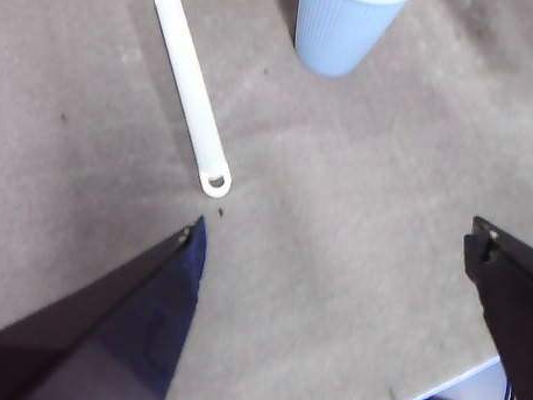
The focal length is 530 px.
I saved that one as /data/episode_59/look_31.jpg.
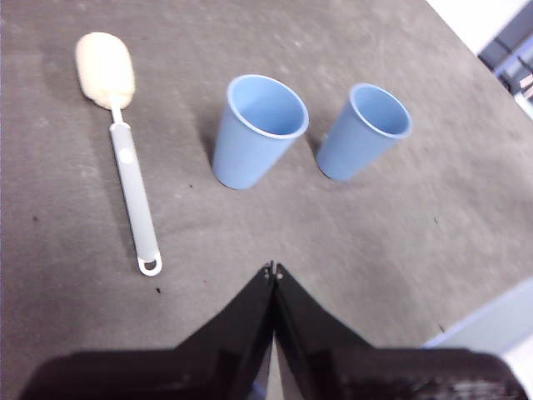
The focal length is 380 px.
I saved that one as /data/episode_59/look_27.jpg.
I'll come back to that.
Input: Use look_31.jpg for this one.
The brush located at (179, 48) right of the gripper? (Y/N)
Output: N.
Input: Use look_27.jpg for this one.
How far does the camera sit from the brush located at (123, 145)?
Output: 379mm.
